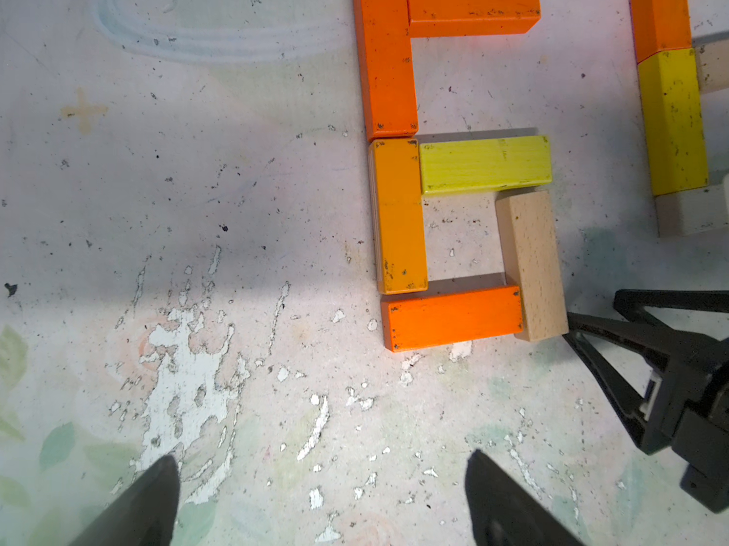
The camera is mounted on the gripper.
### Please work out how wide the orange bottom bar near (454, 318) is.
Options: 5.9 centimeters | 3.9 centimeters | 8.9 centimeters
3.9 centimeters

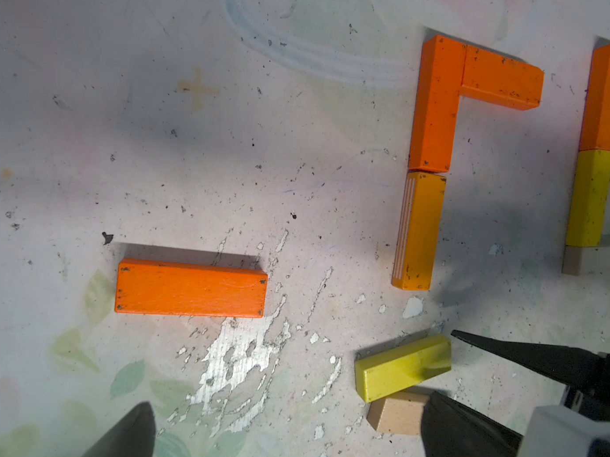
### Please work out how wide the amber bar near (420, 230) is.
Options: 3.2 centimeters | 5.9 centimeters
3.2 centimeters

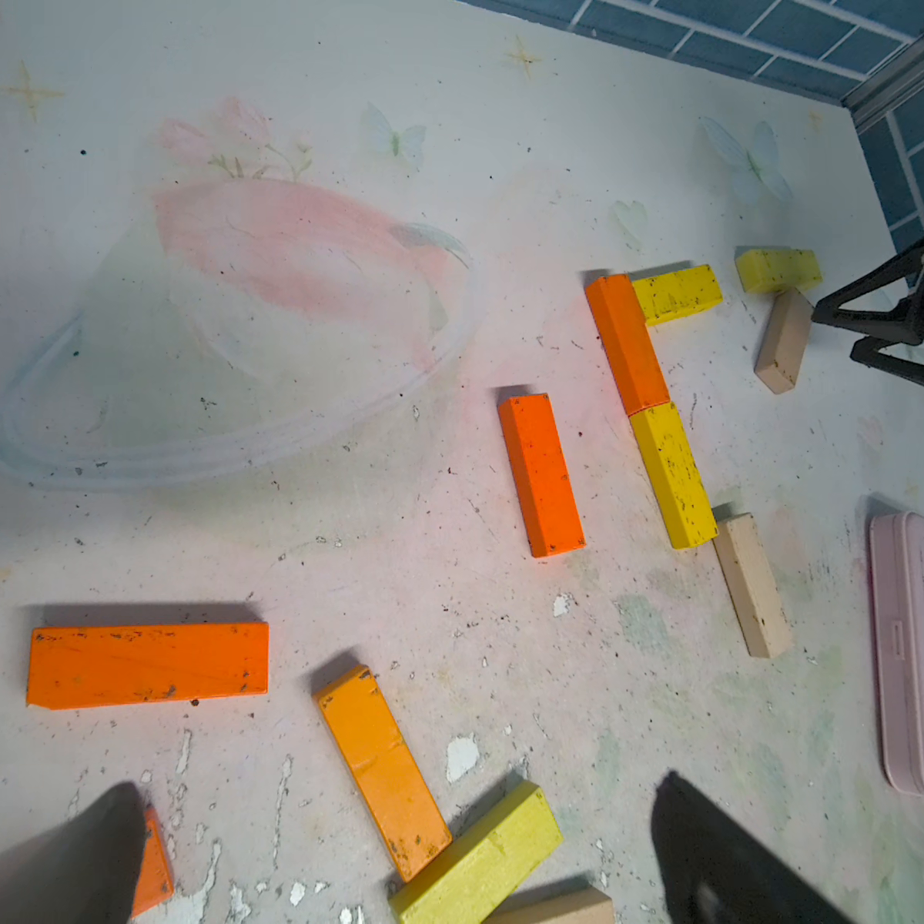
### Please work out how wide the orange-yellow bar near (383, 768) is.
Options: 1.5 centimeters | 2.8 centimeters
2.8 centimeters

